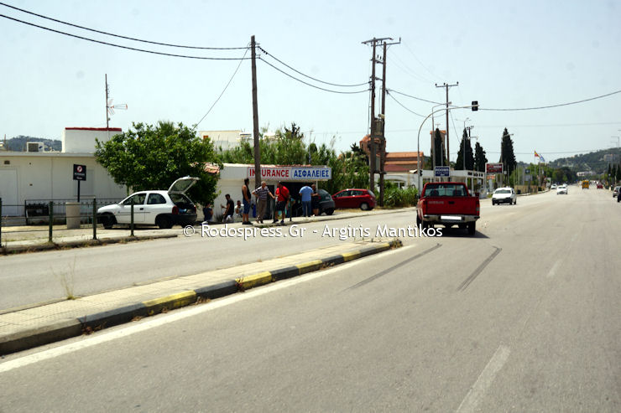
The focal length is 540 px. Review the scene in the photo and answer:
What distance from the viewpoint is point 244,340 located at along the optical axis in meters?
5.21

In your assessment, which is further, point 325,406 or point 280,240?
point 280,240

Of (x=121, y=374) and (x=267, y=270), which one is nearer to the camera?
(x=121, y=374)

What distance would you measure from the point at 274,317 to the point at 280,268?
9.66 feet

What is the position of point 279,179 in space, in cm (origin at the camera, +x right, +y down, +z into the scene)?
(-193, -170, 3406)

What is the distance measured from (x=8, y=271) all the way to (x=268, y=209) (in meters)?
17.6

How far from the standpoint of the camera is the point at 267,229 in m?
20.5

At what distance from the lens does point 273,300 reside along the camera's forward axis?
7168mm

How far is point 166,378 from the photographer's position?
417cm

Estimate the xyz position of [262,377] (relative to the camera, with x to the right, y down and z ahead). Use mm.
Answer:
(-375, 1331, 4195)

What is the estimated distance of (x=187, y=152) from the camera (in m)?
27.4

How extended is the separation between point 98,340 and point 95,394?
4.85ft

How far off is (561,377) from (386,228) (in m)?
16.5

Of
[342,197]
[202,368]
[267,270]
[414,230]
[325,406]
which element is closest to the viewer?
[325,406]

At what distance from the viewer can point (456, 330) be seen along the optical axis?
5.64 metres

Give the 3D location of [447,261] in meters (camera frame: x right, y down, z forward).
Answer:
(2.81, 1.13, 11.05)

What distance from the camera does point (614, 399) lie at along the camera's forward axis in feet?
12.6

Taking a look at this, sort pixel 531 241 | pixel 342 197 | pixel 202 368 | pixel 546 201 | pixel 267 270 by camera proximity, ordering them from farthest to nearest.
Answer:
pixel 546 201 > pixel 342 197 > pixel 531 241 > pixel 267 270 > pixel 202 368

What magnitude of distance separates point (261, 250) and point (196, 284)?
5.63 m

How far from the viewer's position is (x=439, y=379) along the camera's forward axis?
418 cm

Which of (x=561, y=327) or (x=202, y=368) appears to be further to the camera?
(x=561, y=327)

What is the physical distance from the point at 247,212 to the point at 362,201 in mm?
16621

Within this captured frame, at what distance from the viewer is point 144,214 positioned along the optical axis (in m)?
21.2
